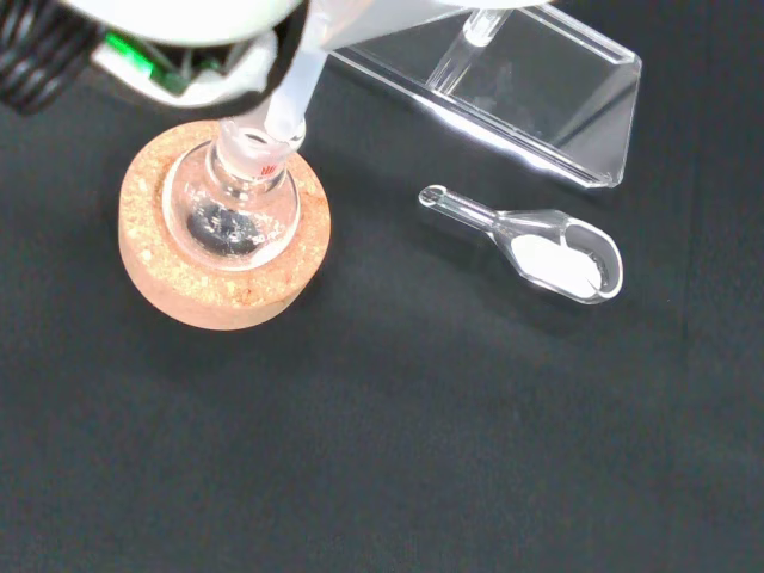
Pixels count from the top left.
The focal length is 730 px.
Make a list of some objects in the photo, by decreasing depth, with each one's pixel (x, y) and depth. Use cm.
1. clear plastic stand: [538, 85], 39.5 cm
2. glass weighing funnel: [555, 251], 34.7 cm
3. cork ring stand: [191, 293], 26.3 cm
4. glass round-bottom flask: [230, 202], 25.7 cm

